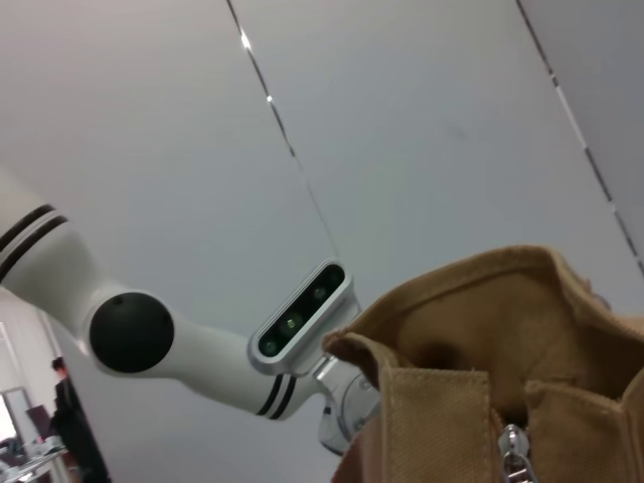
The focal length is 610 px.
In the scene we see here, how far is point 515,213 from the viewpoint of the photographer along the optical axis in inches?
34.05

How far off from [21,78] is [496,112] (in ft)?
2.139

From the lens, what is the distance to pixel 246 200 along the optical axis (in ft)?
2.726

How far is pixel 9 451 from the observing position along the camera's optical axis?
4.675 m

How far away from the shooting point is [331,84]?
33.91 inches

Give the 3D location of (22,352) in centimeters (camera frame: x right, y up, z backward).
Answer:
(-246.2, -88.4, -495.4)

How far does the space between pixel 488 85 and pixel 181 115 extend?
43.6 centimetres

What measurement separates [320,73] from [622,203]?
46.0 centimetres

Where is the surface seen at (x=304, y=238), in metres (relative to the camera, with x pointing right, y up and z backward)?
(-0.033, 0.006, -0.834)

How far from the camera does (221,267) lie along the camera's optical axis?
0.818 m

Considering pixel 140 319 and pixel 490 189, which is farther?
pixel 490 189

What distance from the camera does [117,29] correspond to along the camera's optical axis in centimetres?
83.9

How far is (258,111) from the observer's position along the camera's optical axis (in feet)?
2.777

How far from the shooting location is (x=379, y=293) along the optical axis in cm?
83.6

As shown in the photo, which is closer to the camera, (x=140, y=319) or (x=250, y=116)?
(x=140, y=319)

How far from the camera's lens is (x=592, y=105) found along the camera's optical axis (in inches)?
33.36

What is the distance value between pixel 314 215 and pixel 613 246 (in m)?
0.425

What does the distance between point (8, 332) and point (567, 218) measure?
5.074m

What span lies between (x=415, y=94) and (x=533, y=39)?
0.196 metres

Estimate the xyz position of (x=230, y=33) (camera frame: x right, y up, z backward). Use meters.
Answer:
(-0.136, 0.292, -0.855)
